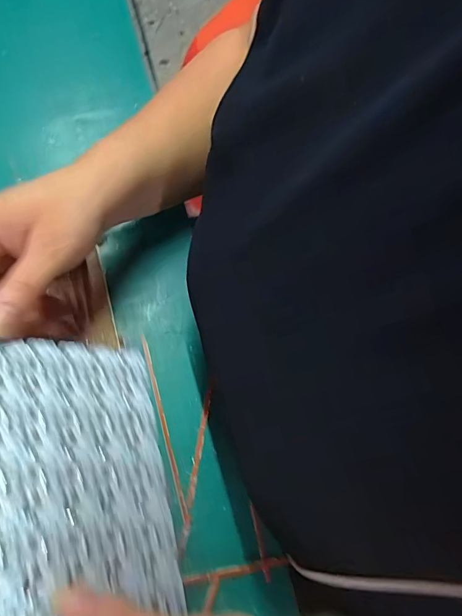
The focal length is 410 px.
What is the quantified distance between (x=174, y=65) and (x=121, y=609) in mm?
1615

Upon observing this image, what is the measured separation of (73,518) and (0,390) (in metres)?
0.072

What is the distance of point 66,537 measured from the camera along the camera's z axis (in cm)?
16.0

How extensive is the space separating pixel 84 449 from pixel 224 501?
0.499ft

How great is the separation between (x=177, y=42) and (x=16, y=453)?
65.77 inches

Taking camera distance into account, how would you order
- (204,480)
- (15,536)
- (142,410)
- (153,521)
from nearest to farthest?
(15,536), (153,521), (142,410), (204,480)

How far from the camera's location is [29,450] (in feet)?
0.569

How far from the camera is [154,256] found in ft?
1.172

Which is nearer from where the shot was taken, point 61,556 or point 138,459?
point 61,556

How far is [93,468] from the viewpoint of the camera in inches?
7.39

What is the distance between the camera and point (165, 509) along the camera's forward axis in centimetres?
19.8

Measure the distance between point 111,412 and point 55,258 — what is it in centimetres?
9.2

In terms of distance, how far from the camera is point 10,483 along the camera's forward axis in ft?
0.526

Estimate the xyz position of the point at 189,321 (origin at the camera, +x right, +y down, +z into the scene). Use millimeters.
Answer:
(-40, 15, 342)

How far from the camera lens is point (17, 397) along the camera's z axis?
18.5cm

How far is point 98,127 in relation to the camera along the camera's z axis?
39.2 cm

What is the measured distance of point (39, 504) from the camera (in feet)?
0.532

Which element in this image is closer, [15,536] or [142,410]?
[15,536]

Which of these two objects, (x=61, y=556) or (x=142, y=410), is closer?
(x=61, y=556)

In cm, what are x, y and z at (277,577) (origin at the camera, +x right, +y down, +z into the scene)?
(2.9, 19.7, 28.7)

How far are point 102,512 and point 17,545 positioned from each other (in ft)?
0.133

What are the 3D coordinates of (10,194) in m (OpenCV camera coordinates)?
(-0.130, -0.064, 0.222)

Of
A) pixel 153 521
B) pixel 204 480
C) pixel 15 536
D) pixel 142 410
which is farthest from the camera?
pixel 204 480
